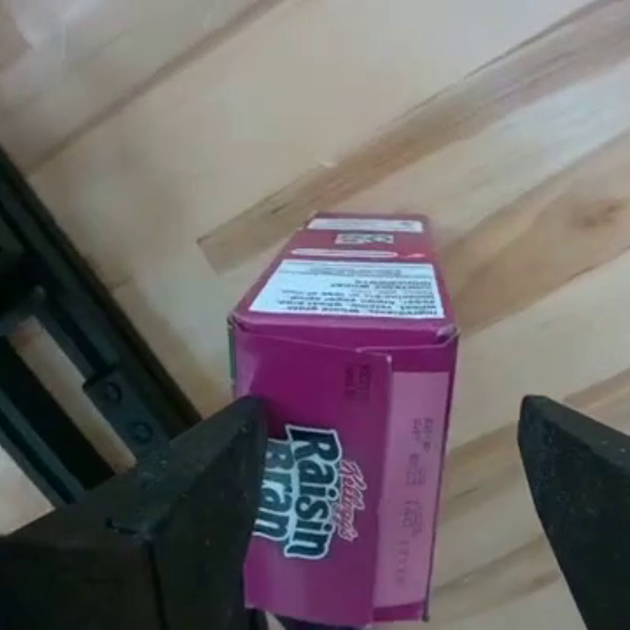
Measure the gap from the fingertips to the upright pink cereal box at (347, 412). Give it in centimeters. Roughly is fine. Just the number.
1

